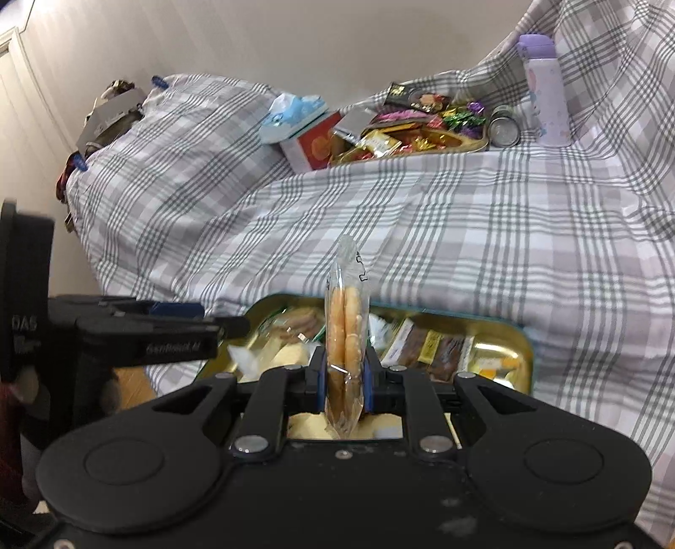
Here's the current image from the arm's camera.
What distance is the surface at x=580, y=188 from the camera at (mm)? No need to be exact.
289 mm
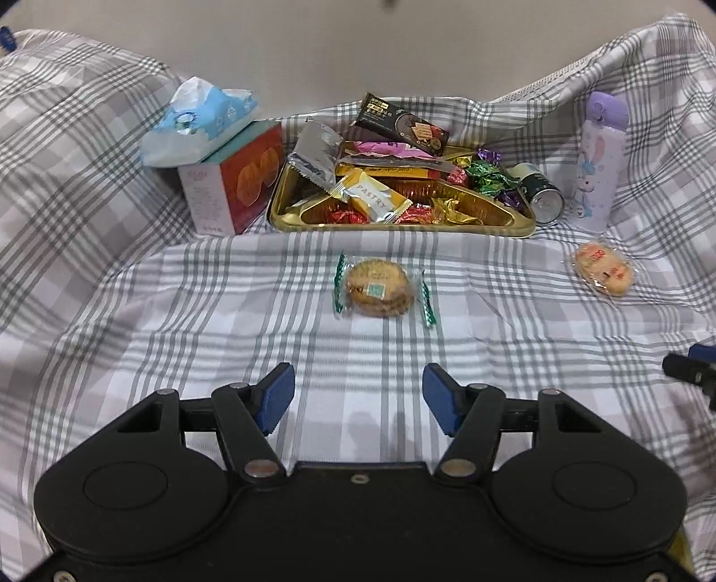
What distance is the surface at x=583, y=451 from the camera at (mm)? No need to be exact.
56 mm
